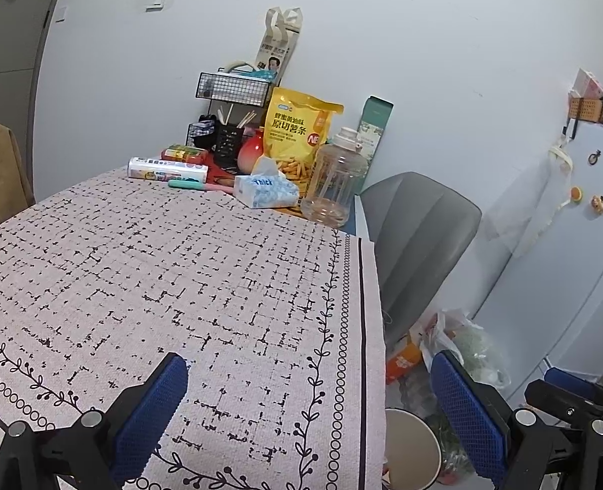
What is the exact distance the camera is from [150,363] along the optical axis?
0.269m

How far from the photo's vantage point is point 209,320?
349 mm

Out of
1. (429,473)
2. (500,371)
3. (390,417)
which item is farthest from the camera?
(500,371)

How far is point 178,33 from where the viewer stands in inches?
38.66

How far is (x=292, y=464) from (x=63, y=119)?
182.9cm

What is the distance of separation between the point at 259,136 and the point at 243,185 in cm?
26.1

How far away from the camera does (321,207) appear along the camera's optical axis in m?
0.721

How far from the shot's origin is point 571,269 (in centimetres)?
74.9

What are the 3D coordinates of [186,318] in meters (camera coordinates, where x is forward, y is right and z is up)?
(0.341, -0.138, -0.086)

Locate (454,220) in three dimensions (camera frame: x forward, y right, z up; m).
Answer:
(0.821, 0.446, 0.077)

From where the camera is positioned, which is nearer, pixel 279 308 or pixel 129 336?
pixel 129 336

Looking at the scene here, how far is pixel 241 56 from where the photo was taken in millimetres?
1006

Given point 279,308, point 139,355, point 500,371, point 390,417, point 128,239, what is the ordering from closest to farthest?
point 139,355
point 279,308
point 128,239
point 390,417
point 500,371

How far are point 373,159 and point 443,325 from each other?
2.410 ft

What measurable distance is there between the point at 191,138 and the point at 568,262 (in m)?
1.411

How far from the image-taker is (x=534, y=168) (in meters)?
0.959

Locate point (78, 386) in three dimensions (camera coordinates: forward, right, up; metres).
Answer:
(0.211, -0.213, -0.128)

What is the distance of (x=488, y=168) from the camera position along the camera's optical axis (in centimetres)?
101.9

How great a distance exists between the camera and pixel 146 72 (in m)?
1.062

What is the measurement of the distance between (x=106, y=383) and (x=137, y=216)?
360mm

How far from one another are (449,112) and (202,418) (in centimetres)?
117.0

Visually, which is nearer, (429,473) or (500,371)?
(429,473)

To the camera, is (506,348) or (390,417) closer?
(390,417)
